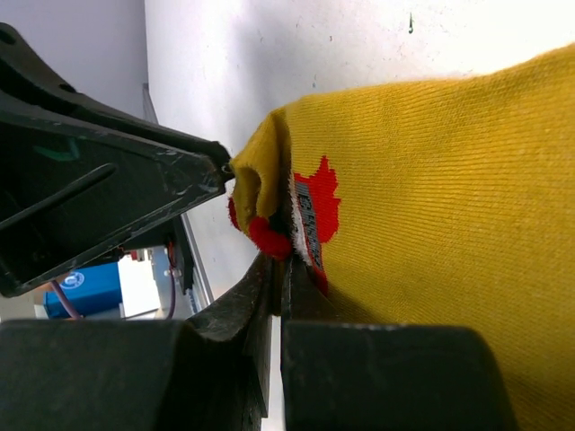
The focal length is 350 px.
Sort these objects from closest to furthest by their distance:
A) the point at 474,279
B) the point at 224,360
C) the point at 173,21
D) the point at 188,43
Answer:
the point at 224,360
the point at 474,279
the point at 188,43
the point at 173,21

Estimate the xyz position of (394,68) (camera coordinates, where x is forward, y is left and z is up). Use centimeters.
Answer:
(8.9, -2.5, 3.7)

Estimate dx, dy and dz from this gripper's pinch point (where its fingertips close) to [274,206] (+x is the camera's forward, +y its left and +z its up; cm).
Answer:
(-1.4, 0.2, 2.1)

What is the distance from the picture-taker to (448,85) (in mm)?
68

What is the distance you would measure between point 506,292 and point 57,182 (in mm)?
139

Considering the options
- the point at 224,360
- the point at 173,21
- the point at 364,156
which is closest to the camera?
the point at 224,360

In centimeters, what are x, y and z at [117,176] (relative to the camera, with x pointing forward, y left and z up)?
(12.0, 6.1, 1.3)

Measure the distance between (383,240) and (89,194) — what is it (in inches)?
4.02

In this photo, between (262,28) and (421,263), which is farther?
(262,28)

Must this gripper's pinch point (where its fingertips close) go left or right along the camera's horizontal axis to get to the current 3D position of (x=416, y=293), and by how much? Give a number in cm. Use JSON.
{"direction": "right", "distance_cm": 3.4}

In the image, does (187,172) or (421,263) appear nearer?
(421,263)

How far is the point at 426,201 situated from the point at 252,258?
0.147 m

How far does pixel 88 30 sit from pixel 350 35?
0.580 metres

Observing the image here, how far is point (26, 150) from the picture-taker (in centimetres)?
12.2

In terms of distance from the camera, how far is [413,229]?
0.079m

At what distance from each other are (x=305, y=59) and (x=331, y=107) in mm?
39

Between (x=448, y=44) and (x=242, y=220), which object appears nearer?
(x=448, y=44)

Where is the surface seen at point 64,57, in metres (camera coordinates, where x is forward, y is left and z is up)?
(0.539, 0.357, 0.241)

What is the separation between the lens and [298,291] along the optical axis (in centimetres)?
9.6

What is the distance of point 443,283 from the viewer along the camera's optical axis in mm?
74

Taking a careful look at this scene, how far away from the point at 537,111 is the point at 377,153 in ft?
0.114

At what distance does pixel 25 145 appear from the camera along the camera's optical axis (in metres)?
0.121

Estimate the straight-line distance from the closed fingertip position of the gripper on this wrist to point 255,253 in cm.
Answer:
5.5

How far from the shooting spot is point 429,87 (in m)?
0.072

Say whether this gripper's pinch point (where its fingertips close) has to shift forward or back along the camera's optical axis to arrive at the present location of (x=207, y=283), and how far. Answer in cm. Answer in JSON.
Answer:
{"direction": "forward", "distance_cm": 19.4}

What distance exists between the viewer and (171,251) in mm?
466

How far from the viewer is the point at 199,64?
10.23 inches
